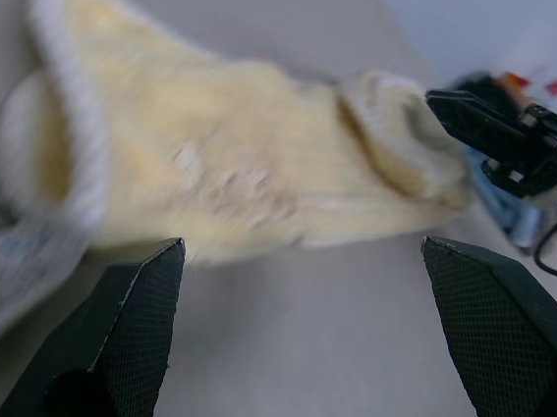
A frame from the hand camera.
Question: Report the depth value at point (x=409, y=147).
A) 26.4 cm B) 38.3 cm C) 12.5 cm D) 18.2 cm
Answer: A)

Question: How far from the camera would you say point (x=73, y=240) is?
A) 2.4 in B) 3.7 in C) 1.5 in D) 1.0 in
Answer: B)

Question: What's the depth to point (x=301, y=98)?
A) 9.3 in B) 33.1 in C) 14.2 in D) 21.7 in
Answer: A)

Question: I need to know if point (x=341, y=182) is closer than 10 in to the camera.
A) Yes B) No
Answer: A)

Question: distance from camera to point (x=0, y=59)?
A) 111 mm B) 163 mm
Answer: A)

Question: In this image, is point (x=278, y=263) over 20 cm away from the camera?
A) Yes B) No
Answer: B)

